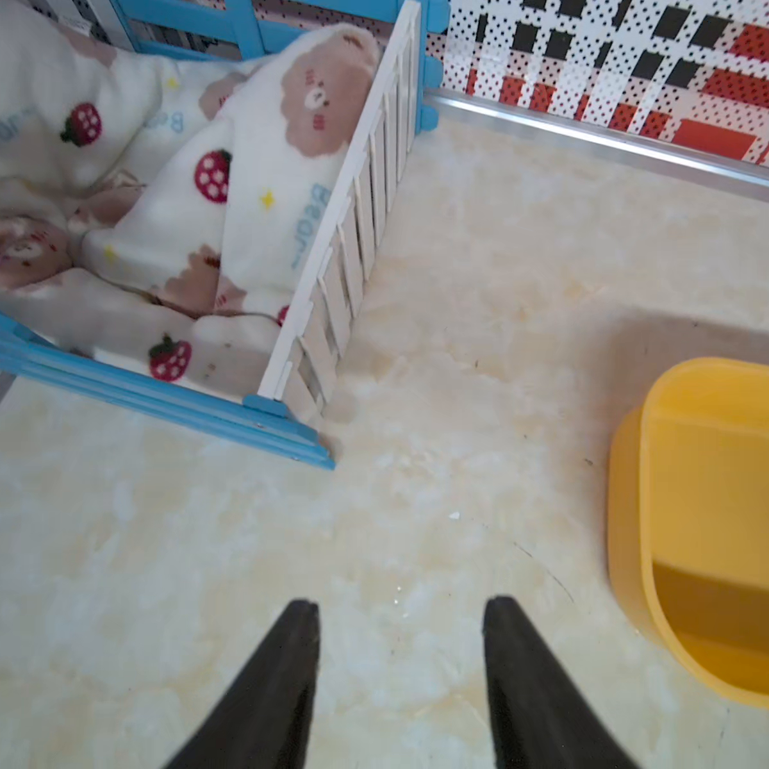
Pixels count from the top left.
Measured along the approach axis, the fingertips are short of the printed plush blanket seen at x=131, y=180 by 11.9 inches.
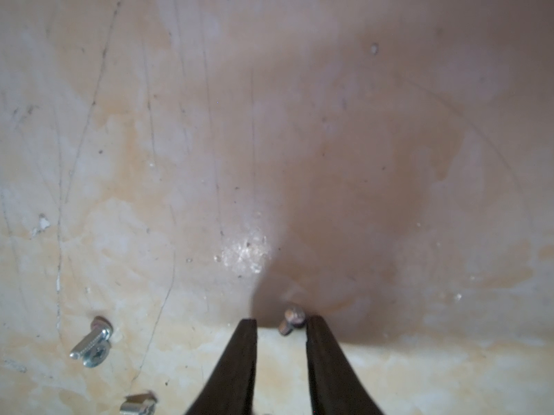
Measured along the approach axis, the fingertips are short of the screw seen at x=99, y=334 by 0.6 inches.
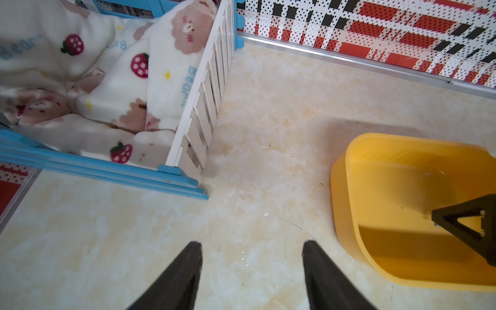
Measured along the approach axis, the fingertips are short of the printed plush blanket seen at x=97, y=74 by 9.5 inches.
